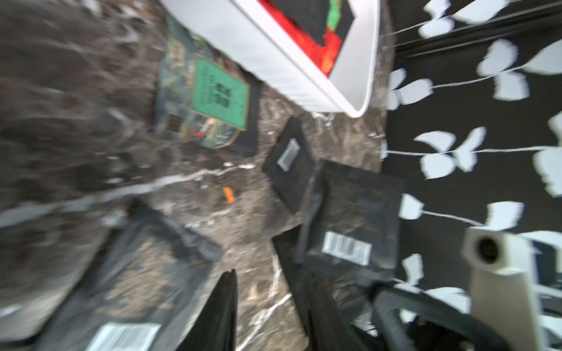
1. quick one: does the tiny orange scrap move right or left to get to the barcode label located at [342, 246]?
right
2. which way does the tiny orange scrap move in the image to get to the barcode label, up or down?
down
